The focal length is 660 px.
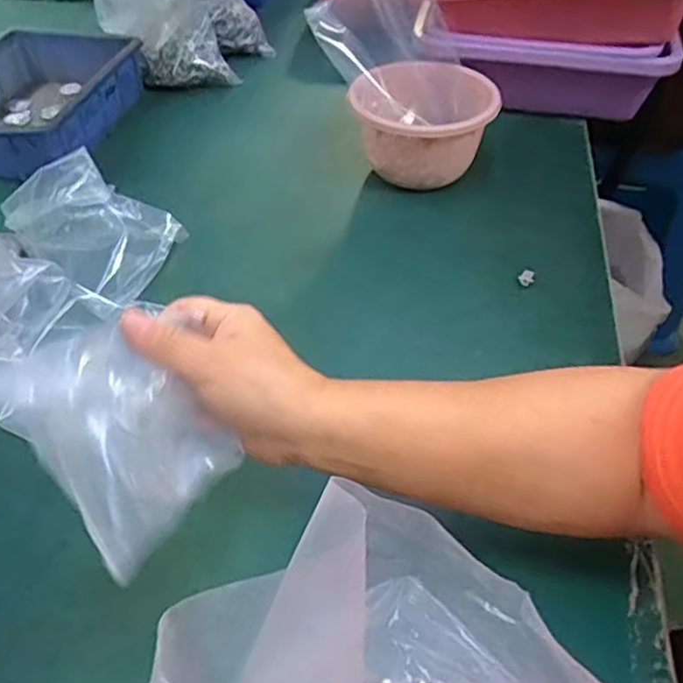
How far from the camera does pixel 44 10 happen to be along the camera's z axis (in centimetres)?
106.9

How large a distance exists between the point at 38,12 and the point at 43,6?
0.01m

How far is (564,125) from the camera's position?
76.0 cm

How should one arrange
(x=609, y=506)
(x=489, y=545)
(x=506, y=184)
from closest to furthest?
(x=609, y=506) < (x=489, y=545) < (x=506, y=184)

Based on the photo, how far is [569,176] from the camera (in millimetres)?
718

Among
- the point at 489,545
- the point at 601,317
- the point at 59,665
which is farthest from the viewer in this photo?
the point at 601,317

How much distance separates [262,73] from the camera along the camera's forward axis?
2.934 ft

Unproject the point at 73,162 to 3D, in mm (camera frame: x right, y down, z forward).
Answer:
(-237, -159, 578)

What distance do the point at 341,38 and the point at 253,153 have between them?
0.18 m

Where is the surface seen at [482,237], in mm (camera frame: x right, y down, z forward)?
(135, -99, 622)

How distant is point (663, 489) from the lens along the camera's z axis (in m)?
0.31

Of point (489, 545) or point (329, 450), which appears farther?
point (489, 545)

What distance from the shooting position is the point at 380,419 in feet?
1.13

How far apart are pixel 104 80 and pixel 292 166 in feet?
0.80

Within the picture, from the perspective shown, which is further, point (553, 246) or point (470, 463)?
point (553, 246)

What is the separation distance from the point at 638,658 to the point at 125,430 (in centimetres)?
29.9

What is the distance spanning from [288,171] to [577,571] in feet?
1.69

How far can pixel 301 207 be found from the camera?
674mm

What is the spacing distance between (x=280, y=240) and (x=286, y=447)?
1.050 ft

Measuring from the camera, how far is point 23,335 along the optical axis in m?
0.51

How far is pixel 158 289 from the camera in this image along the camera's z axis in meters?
0.59

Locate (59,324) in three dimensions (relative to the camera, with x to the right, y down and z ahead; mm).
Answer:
(-219, -14, 515)
